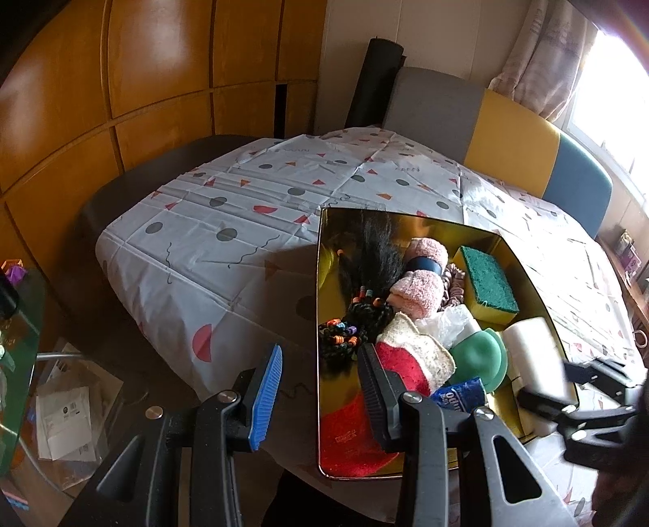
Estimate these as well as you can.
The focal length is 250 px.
(1) From this vantage point, how far off is the spot at (430, 304)?
(1) 12.7 centimeters
(2) 20.0 centimeters
(3) 8.1 centimeters
(4) 5.1 centimeters
Solution: 2
(2) Depth to the spot at (443, 233), please.
(1) 30.5 centimeters
(2) 20.4 centimeters
Solution: 1
(3) What is the distance between the spot at (443, 233) and the spot at (168, 227), measured point to point?
(1) 192.1 centimeters
(2) 40.0 centimeters
(3) 87.6 centimeters
Solution: 2
